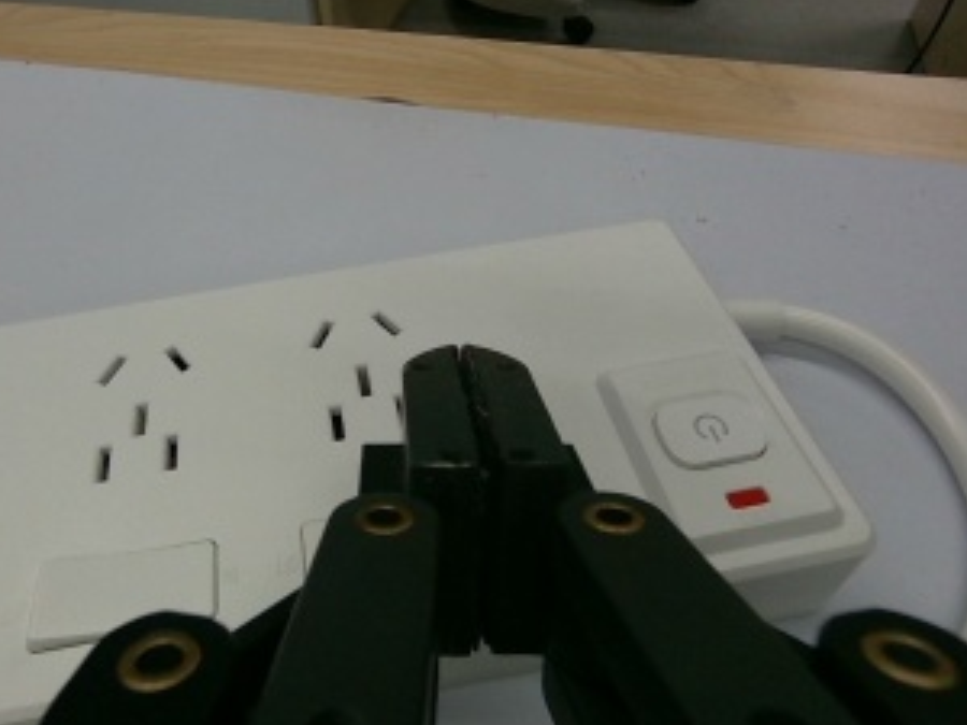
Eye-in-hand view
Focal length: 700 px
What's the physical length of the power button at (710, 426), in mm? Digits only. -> 18
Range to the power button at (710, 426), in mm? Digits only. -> 122
